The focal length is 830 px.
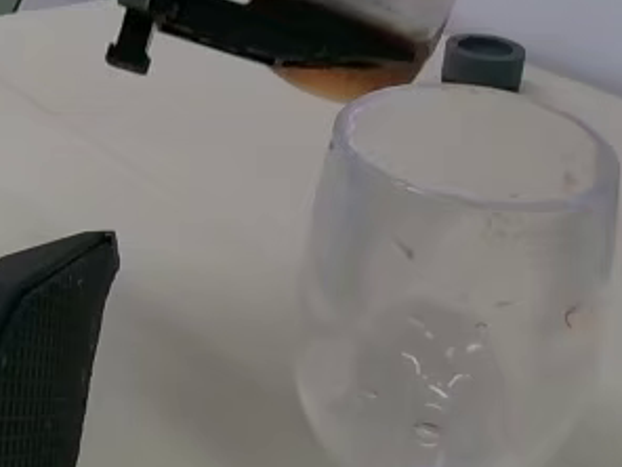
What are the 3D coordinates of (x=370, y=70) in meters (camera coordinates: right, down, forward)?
(0.017, -0.045, 0.228)

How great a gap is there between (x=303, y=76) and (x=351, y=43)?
1.9 centimetres

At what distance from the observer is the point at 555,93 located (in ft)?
2.230

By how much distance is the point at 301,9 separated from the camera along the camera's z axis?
0.213m

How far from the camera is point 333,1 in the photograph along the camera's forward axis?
21.0cm

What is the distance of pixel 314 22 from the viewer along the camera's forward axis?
215 millimetres

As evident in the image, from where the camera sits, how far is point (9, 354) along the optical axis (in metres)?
0.070

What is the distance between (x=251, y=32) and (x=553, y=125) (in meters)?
0.084

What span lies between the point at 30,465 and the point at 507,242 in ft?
0.312

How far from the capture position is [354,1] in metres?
0.208

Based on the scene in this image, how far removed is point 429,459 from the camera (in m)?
0.170

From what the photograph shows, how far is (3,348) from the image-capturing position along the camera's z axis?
0.070 m

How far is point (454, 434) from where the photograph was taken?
16.7 centimetres

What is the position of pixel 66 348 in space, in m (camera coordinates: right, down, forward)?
(-0.025, 0.012, 0.084)

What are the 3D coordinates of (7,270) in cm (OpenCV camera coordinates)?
(-3.0, 0.4, 8.3)
